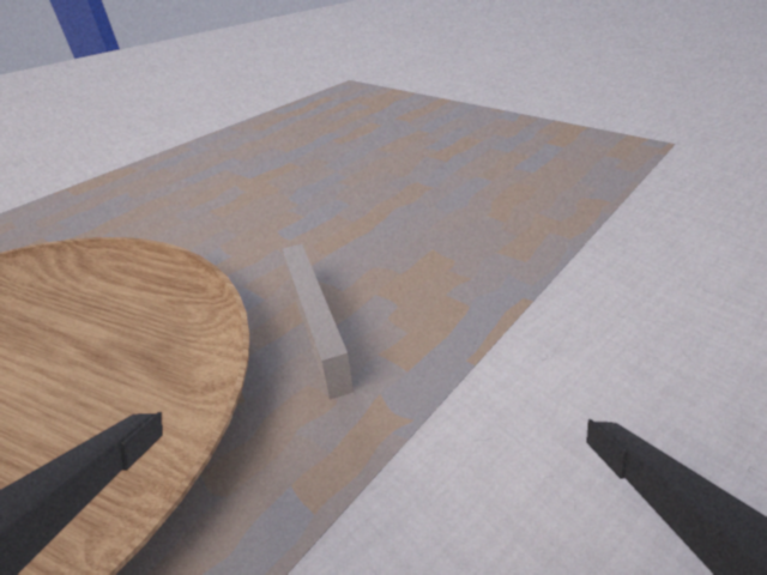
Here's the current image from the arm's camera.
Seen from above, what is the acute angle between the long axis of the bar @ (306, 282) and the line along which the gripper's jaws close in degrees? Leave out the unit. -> 70
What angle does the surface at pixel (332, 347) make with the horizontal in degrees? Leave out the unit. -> 0
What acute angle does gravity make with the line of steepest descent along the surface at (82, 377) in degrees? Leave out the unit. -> 90
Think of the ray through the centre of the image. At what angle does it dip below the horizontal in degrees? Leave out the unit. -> 39
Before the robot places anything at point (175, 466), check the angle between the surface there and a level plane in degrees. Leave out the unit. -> 21
